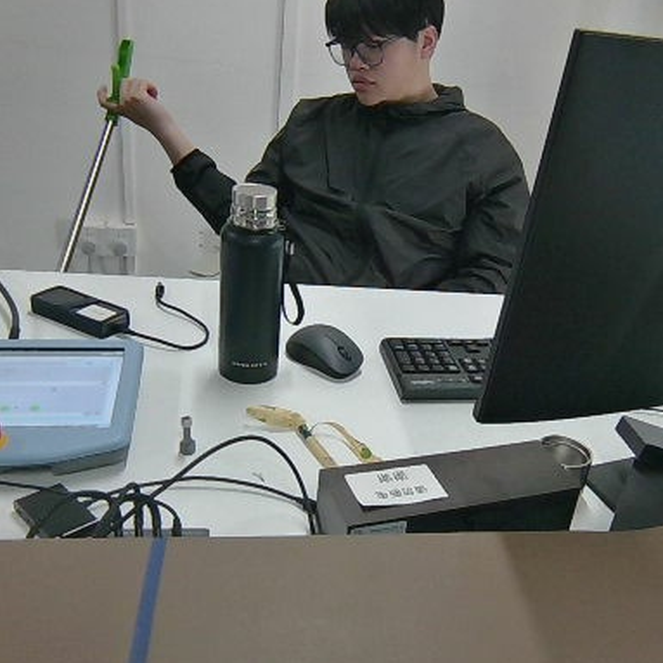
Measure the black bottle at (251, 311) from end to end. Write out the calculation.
Actual size ≈ 22.7 cm
Opposite edges: (250, 381), (253, 184)
Size in pixels = √((253 - 250)² + (381 - 184)²) = 197 px
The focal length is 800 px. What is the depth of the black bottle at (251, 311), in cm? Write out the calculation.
Depth = focal length · actual size / size in pixels = 800 · 22.7 / 197 = 92.2 cm
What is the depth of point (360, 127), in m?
1.52
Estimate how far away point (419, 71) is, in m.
1.50
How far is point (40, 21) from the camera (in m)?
2.03
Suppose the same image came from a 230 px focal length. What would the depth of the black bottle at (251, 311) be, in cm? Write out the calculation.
Depth = focal length · actual size / size in pixels = 230 · 22.7 / 197 = 26.5 cm
